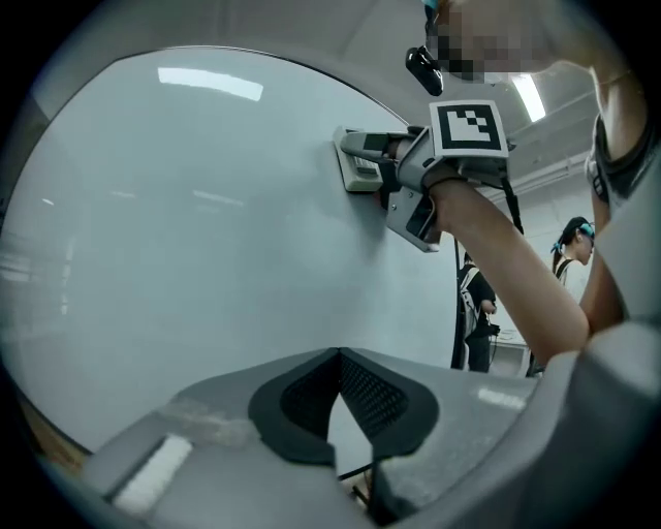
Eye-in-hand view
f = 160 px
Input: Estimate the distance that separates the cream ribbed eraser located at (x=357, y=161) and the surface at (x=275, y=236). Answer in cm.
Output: 15.3 cm
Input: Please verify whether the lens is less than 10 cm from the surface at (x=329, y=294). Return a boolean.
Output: false
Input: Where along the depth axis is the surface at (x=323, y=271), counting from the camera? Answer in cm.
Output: 16.1 cm
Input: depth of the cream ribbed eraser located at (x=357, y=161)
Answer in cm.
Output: 18.9 cm
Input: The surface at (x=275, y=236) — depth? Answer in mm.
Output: 143 mm
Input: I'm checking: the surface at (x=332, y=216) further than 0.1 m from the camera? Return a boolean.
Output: true
